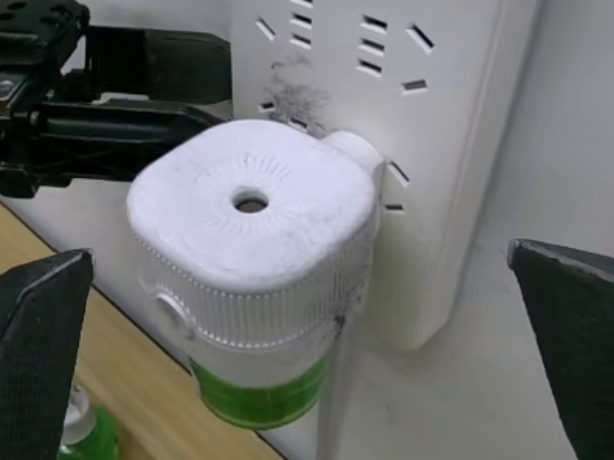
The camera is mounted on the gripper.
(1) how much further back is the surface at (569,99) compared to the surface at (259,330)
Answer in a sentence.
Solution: The depth gap between the surface at (259,330) and the farther surface at (569,99) is 2.3 centimetres.
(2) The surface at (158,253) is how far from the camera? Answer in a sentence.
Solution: The depth at the surface at (158,253) is 13.1 centimetres.
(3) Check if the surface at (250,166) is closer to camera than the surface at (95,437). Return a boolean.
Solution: True
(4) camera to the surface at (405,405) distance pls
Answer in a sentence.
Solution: The depth at the surface at (405,405) is 27.1 centimetres.
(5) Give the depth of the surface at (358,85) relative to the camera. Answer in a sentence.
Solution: Judging by eye, the surface at (358,85) is 16.1 centimetres from the camera.
